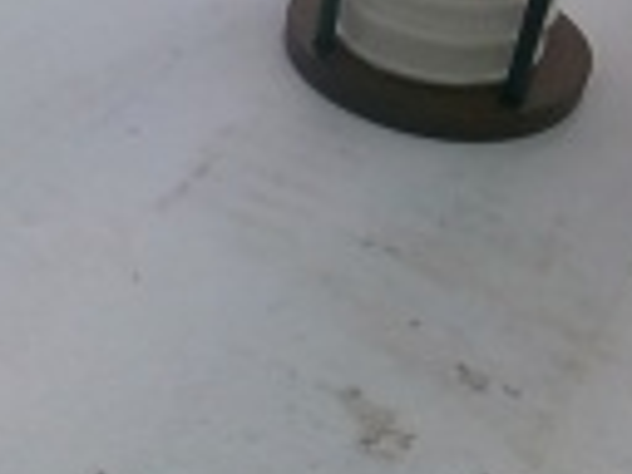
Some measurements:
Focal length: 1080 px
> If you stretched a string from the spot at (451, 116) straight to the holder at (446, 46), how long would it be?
Straight line: 0.022 metres.
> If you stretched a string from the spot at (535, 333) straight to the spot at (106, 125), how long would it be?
Straight line: 0.143 metres.
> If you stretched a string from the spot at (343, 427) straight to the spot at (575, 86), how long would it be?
Straight line: 0.167 metres.
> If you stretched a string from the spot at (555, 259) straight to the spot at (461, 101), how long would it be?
Straight line: 0.064 metres.
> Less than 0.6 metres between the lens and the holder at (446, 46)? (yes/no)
Yes.
